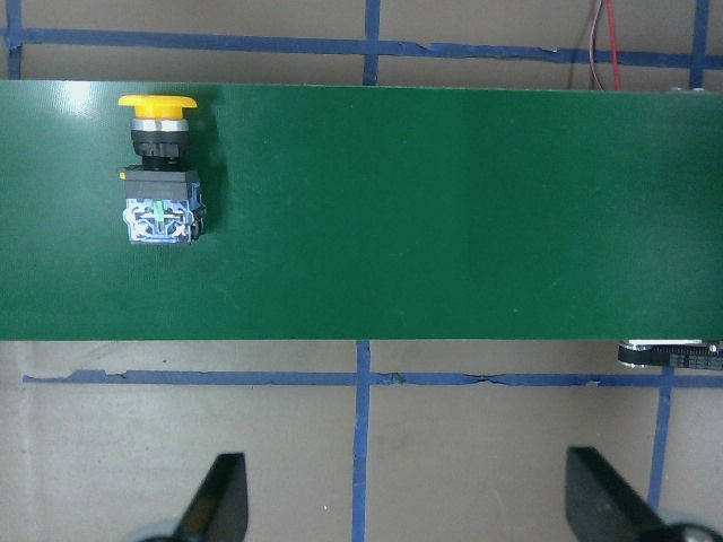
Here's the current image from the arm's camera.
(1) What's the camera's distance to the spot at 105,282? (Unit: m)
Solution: Around 0.31m
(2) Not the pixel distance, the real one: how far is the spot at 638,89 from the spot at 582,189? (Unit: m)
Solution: Around 0.12m
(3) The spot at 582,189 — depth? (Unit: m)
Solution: Around 0.32m
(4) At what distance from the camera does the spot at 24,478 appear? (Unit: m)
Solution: Around 0.40m
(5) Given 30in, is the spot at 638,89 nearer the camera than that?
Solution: Yes
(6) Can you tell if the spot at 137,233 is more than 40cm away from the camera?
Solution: No
